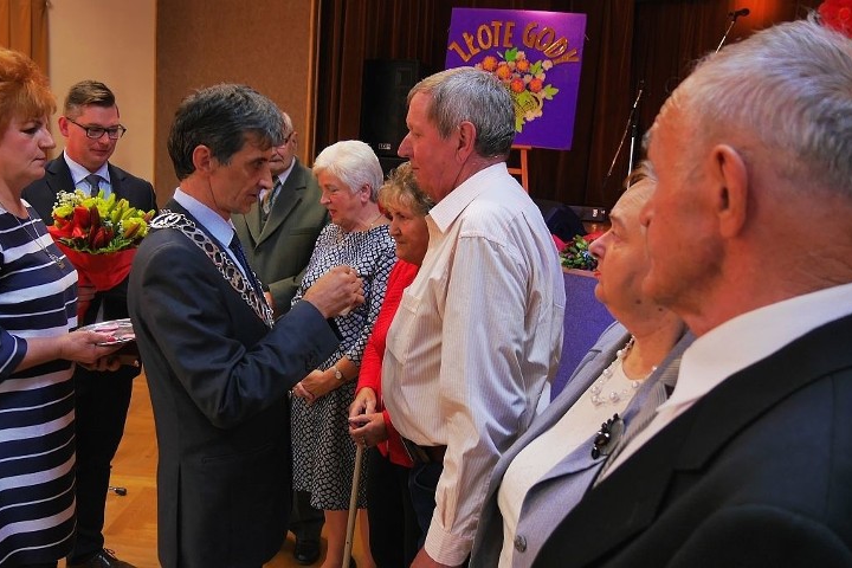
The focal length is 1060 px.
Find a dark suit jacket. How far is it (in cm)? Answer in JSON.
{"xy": [123, 191], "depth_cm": 417.4}
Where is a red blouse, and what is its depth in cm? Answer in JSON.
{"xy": [379, 353], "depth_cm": 327.6}
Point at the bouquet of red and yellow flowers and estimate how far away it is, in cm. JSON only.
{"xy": [98, 236], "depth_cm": 318.5}
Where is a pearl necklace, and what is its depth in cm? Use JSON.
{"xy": [608, 374], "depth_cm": 231.8}
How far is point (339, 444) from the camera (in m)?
3.65
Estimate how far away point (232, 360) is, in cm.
253.3
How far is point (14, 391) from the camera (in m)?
2.79
